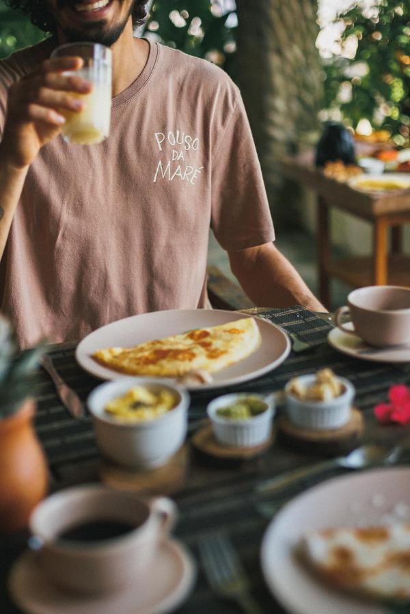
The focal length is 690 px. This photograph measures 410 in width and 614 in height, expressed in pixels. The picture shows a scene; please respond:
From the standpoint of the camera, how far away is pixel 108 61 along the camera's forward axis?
1.21 metres

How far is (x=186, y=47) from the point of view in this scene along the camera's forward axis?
403cm

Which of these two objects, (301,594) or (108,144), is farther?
(108,144)

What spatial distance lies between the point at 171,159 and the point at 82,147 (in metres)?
0.23

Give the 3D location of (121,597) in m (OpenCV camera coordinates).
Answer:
(-0.08, 0.27, 0.64)

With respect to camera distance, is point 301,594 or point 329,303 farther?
point 329,303

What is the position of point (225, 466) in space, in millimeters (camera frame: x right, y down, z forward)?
(25, 201, 867)

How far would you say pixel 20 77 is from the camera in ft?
5.51

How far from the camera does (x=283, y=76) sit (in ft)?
16.6

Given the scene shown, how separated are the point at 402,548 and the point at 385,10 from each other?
157 inches

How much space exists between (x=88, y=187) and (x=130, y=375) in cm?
69

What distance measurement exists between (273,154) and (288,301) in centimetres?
388

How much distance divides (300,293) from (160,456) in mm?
768

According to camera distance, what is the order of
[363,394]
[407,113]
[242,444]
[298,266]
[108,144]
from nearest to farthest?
[242,444], [363,394], [108,144], [407,113], [298,266]

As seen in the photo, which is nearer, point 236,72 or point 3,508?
point 3,508

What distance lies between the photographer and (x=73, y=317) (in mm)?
1727

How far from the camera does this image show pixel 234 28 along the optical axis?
468 cm

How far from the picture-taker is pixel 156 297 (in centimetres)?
179

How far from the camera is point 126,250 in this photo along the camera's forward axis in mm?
1739

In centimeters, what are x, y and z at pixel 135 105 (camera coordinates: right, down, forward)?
(-17, -50, 171)

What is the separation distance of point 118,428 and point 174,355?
36 centimetres

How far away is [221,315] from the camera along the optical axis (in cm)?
140

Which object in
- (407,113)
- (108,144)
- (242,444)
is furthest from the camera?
(407,113)
